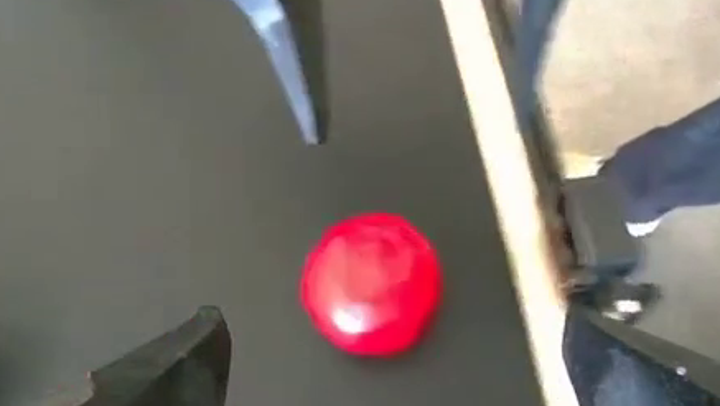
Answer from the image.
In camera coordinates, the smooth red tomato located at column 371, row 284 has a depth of 23.0 centimeters.
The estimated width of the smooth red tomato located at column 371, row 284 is 6.4 centimeters.
